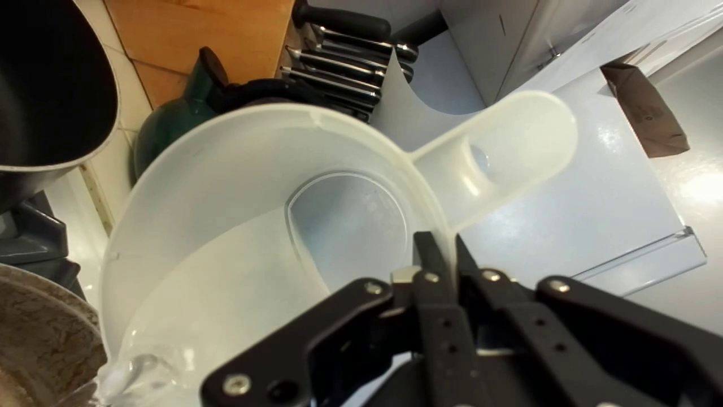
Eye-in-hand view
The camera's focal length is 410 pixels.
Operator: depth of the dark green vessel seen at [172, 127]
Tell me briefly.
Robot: The z-distance from the camera to the dark green vessel seen at [172, 127] is 41 centimeters.
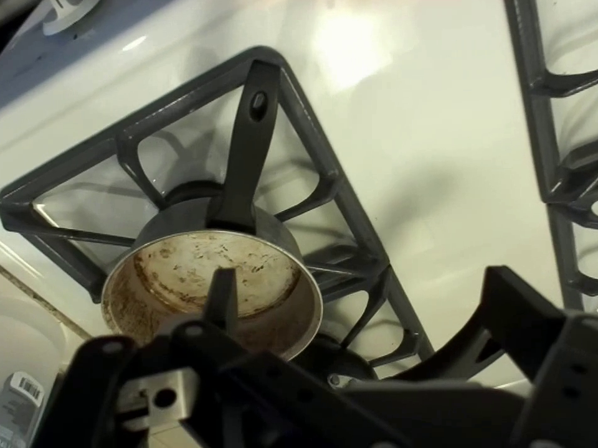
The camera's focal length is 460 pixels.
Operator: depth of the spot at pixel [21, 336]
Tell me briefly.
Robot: The z-distance from the camera to the spot at pixel [21, 336] is 39 centimeters.
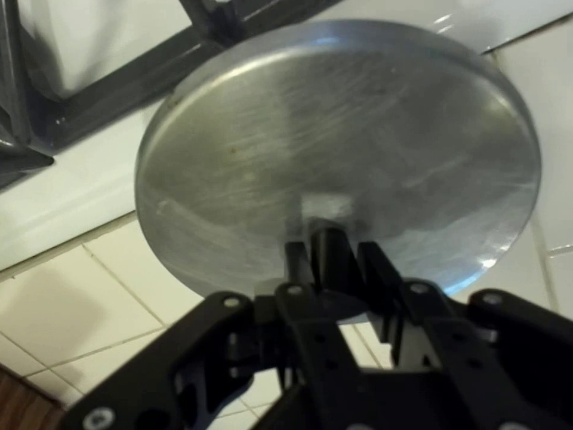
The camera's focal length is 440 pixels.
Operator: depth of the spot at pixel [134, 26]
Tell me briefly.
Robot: The z-distance from the camera to the spot at pixel [134, 26] is 20 centimeters.
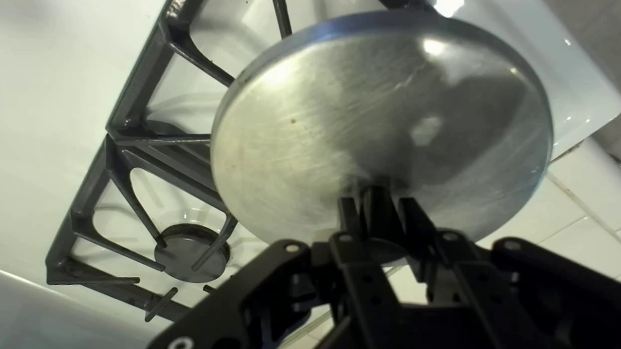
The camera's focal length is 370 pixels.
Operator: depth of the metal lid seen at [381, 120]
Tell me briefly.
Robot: The z-distance from the camera to the metal lid seen at [381, 120] is 14 centimeters.
